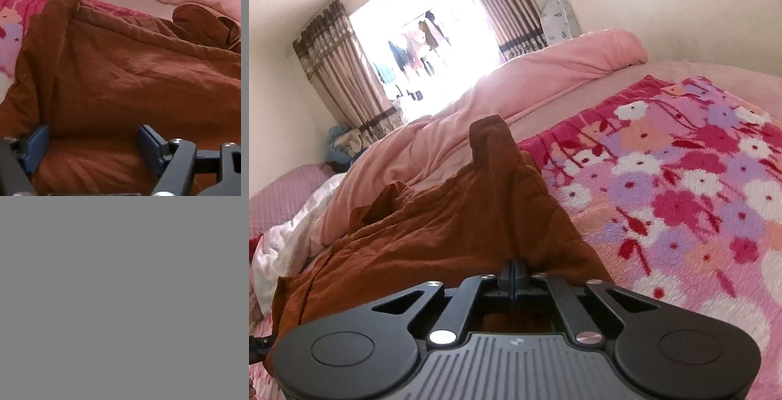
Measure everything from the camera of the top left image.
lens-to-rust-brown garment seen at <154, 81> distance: 0.18 m.
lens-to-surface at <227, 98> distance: 0.19 m.
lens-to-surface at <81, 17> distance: 0.20 m.
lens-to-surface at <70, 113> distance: 0.15 m.
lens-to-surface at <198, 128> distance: 0.17 m.
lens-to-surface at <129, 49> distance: 0.20 m.
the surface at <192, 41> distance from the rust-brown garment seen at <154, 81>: 0.21 m.
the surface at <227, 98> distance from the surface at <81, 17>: 0.14 m.
